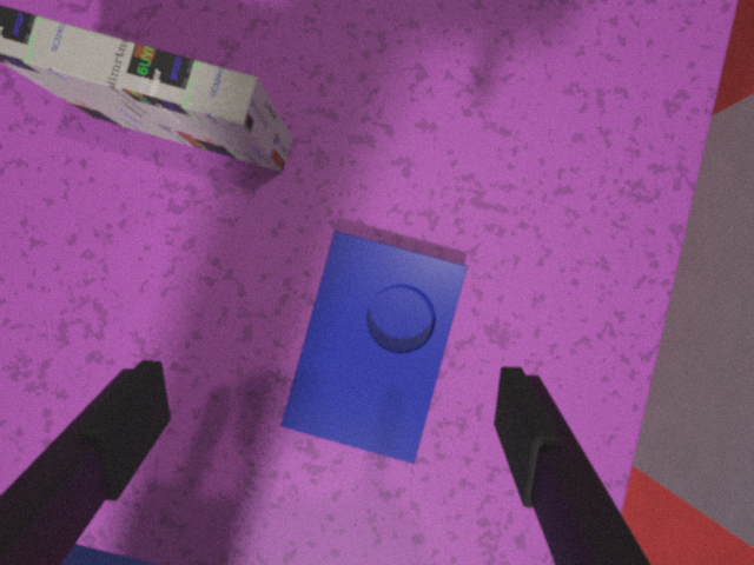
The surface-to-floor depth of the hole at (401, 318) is 0.9cm.
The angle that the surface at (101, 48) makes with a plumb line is 90°.
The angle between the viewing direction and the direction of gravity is 2°.
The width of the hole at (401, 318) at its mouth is 3.9cm.
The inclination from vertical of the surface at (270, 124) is 0°.
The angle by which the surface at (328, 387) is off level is 0°.
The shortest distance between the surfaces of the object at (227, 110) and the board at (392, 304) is 4.8cm.
